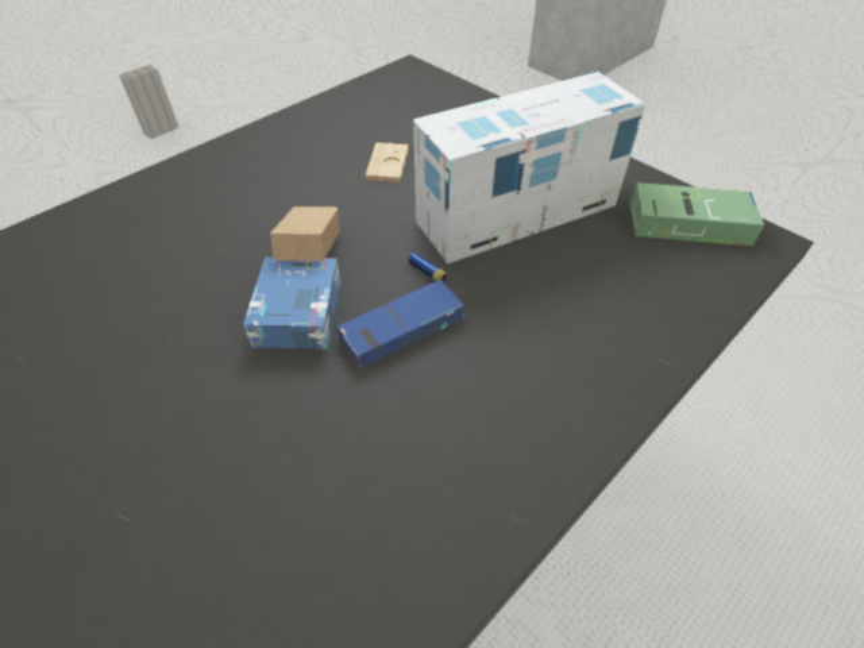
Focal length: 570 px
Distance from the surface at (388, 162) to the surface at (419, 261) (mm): 220
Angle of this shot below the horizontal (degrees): 49
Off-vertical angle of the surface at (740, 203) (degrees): 90
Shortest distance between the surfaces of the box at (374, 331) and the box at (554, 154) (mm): 48
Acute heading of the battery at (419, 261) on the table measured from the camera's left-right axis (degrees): 43
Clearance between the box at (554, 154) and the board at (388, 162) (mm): 87
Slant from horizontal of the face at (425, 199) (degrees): 90
